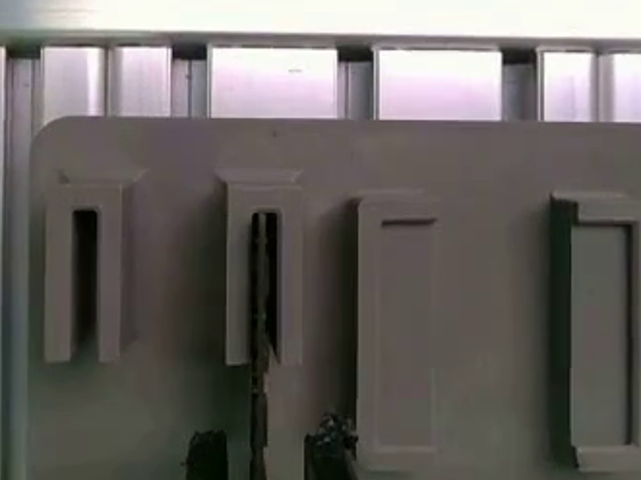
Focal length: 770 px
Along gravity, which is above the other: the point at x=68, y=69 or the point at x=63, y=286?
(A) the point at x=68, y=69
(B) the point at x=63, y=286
B
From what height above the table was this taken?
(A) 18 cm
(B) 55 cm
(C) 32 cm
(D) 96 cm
A
